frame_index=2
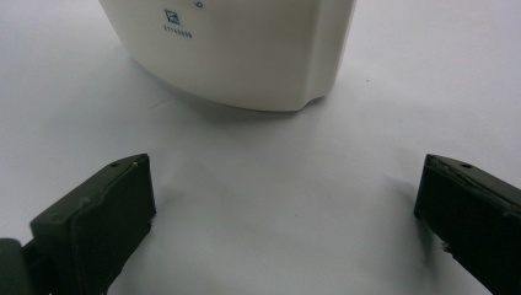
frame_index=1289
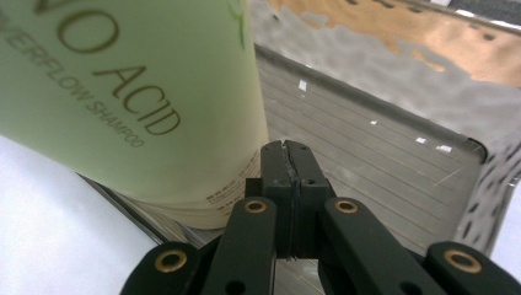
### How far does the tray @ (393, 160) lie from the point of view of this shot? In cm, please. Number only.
17.0

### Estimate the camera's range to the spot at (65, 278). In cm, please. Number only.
16.3

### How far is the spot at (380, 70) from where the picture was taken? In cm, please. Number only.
17.0

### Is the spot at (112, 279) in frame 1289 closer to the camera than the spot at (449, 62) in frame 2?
nope

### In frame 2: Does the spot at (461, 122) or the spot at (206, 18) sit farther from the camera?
spot at (461, 122)

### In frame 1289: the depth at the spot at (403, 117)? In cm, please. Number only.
18.1

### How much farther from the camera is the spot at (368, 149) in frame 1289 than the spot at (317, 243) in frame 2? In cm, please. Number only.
8.4

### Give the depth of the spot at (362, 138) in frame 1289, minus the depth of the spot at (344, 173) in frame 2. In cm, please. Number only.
7.7

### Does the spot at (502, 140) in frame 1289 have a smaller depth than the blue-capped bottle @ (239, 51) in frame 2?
nope

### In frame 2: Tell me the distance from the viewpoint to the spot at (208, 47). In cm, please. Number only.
8.5

